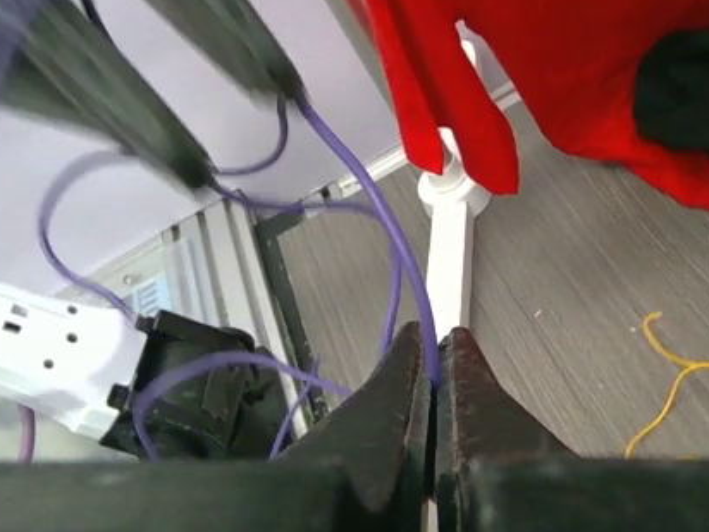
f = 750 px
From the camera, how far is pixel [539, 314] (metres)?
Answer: It's 0.52 metres away.
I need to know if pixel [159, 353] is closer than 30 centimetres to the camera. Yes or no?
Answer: No
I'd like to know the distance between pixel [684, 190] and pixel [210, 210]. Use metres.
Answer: Roughly 0.46 metres.
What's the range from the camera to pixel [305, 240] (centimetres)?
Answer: That's 69 centimetres.
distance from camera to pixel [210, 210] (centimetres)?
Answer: It's roughly 77 centimetres from the lens.
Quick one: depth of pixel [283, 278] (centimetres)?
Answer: Estimated at 67 centimetres.
